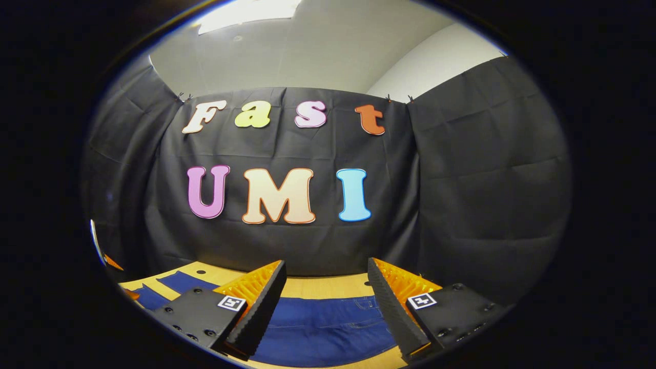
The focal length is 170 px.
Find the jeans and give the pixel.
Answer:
(328, 328)

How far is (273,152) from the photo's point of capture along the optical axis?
742 mm

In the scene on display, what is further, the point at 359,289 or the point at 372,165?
the point at 372,165

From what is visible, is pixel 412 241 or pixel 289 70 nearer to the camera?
pixel 412 241

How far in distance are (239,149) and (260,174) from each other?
18.9 centimetres

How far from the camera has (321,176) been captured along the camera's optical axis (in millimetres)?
767

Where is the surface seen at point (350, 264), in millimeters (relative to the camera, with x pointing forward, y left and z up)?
(758, -111, -447)

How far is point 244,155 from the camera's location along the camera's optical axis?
706 mm

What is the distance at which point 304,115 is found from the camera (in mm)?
789

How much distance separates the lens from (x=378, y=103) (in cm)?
89.8

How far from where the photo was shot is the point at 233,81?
1.224 meters

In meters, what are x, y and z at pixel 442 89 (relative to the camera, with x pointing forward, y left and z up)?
(0.609, -0.671, 0.662)

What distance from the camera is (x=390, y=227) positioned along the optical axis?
0.852m

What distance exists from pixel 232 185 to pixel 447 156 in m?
1.119

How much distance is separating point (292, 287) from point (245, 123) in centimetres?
92.1

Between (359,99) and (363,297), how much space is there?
117.2 centimetres

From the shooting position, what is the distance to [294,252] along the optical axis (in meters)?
0.704

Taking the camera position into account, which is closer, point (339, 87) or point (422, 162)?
point (422, 162)
